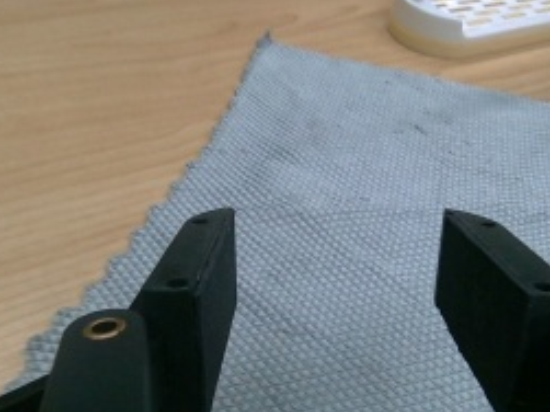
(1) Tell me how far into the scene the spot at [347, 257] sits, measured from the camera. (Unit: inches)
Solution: 7.1 in
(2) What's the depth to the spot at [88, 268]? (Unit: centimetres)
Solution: 17.2 cm
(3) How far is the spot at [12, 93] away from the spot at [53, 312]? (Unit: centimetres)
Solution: 13.5 cm
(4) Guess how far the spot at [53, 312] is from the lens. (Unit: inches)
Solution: 6.3 in
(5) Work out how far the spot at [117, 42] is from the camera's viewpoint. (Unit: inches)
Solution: 11.1 in
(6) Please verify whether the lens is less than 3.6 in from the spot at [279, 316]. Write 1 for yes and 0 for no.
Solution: 0
